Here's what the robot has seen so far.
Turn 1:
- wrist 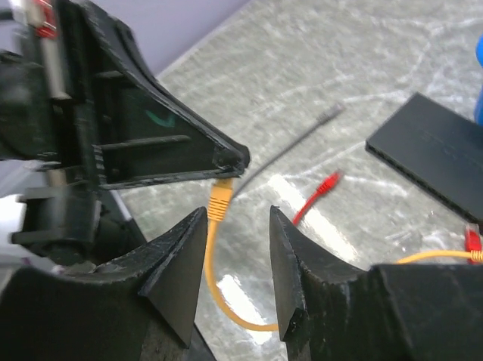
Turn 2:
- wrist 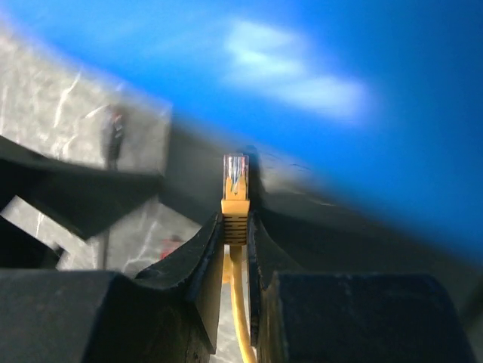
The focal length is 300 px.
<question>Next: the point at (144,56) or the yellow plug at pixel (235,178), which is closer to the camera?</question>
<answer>the yellow plug at pixel (235,178)</answer>
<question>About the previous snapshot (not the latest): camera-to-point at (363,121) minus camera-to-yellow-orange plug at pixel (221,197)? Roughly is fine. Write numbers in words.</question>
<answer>nine inches</answer>
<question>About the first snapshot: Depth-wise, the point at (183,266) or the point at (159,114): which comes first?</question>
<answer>the point at (183,266)</answer>
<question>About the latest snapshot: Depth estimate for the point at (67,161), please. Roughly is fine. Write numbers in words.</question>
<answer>seven inches</answer>
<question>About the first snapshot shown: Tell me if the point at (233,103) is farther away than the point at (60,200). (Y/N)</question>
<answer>Y</answer>
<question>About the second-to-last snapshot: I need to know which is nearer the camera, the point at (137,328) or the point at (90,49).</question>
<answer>the point at (137,328)</answer>
